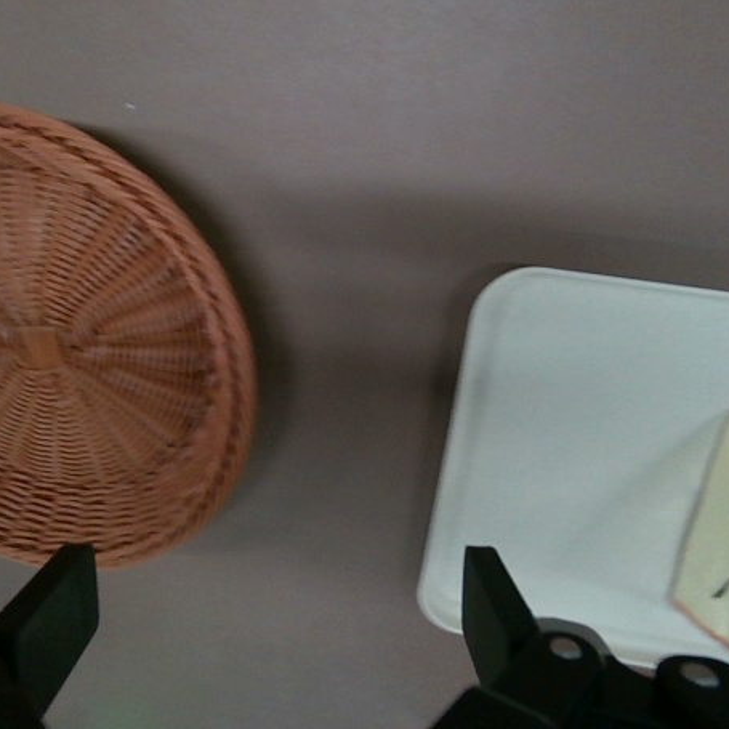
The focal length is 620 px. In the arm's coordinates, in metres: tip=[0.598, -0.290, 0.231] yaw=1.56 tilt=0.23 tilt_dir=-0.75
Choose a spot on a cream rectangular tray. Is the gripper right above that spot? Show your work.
Cream rectangular tray: pixel (569, 425)
Spot straight below the gripper: (367, 315)
Gap right in the picture: about 0.126 m
Gap up in the picture: about -0.068 m
Picture right, in the arm's axes = (cos(yaw), sin(yaw)) = (cos(1.56), sin(1.56)) = (0.011, 1.000)
Picture up, in the arm's axes = (-sin(yaw), cos(yaw)) = (-1.000, 0.011)
Move = gap right * picture right + gap up * picture up = 0.126 * (0.011, 1.000) + (-0.068) * (-1.000, 0.011) = (0.069, 0.125) m
Target = tip + move = (0.598, -0.290) + (0.069, 0.125) = (0.667, -0.165) m
Distance to move = sqrt(0.069^2 + 0.125^2) = 0.143 m
Lined up (within 0.02 m)? 0.143 >= 0.02, so no
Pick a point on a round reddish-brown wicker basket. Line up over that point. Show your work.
Round reddish-brown wicker basket: pixel (23, 330)
Spot straight below the gripper: (367, 315)
Gap right in the picture: about -0.228 m
Gap up in the picture: about -0.015 m
Picture right, in the arm's axes = (cos(yaw), sin(yaw)) = (cos(1.56), sin(1.56)) = (0.011, 1.000)
Picture up, in the arm's axes = (-sin(yaw), cos(yaw)) = (-1.000, 0.011)
Move = gap right * picture right + gap up * picture up = -0.228 * (0.011, 1.000) + (-0.015) * (-1.000, 0.011) = (0.012, -0.228) m
Target = tip + move = (0.598, -0.290) + (0.012, -0.228) = (0.610, -0.518) m
Distance to move = sqrt(0.012^2 + (-0.228)^2) = 0.228 m
Lined up already (within 0.02 m)? 0.228 >= 0.02, so no
